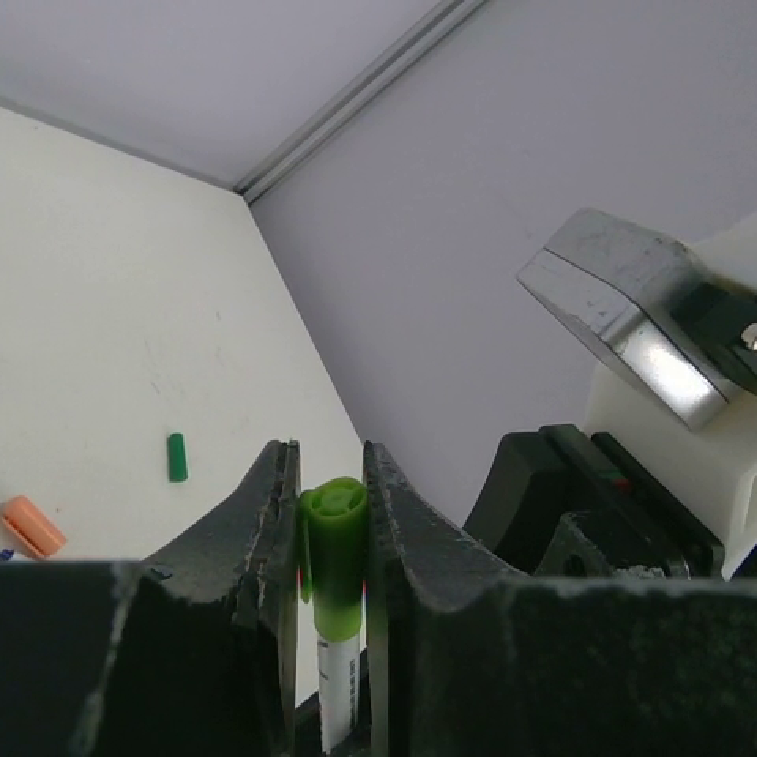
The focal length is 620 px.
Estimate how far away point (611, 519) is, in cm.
13.7
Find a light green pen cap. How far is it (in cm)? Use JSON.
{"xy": [331, 508], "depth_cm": 12.2}
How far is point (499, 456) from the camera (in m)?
0.170
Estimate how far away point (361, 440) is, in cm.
80.7
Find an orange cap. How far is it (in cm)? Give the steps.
Pixel: (24, 519)
Endpoints: (7, 502), (54, 551)
Size in the image = sqrt((54 - 7)^2 + (551 - 502)^2) = 68 px
Actual size ≈ 3.9 cm
Distance from the camera = focal length * actual size / size in the image = 620 * 3.9 / 68 = 35.6 cm
